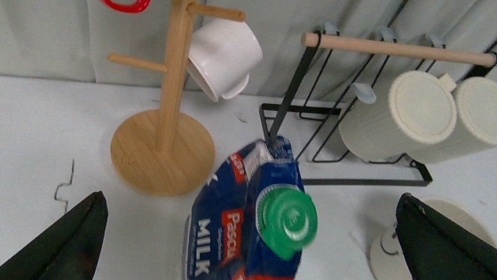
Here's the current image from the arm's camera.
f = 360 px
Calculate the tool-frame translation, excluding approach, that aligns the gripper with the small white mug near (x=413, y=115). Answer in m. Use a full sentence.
In the end effector's frame, pointing the fingers straight at the small white mug near (x=413, y=115) calls for a shift of 0.182 m right and 0.094 m down.

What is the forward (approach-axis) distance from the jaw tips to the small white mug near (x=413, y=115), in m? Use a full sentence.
Measured along the approach axis, the fingertips are short of the small white mug near (x=413, y=115) by 0.216 m.

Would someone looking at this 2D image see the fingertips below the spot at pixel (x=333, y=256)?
No.

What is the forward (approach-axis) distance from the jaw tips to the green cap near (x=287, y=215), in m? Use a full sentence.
Measured along the approach axis, the fingertips are short of the green cap near (x=287, y=215) by 0.051 m.

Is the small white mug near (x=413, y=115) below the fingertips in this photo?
No.

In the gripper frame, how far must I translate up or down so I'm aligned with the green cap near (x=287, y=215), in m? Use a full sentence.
Aligning the fingers with the green cap near (x=287, y=215), as seen in the wrist camera, takes a vertical move of 0.059 m down.

